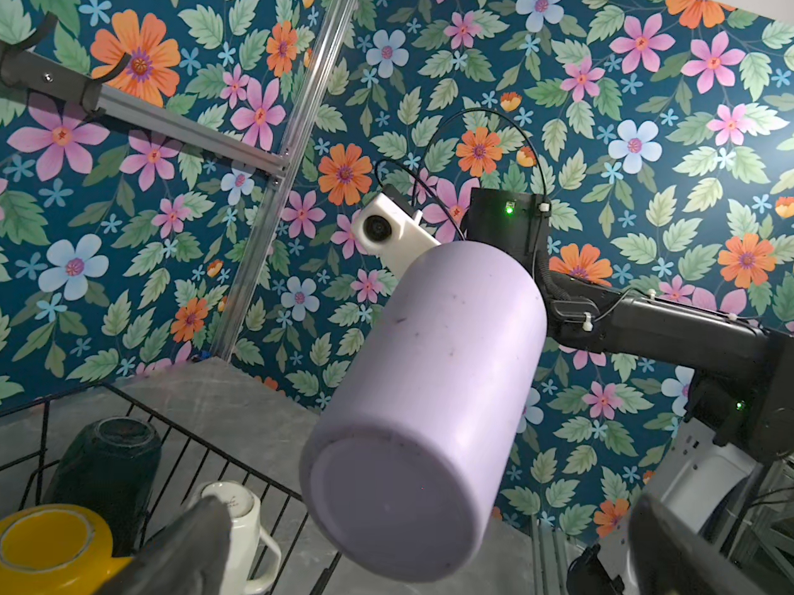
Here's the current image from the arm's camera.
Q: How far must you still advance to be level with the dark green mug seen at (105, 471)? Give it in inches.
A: 7.4 inches.
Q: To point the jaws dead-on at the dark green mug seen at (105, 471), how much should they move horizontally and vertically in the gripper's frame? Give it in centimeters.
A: Left by 28.2 centimeters, down by 21.4 centimeters.
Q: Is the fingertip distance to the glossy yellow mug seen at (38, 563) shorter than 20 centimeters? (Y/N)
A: N.
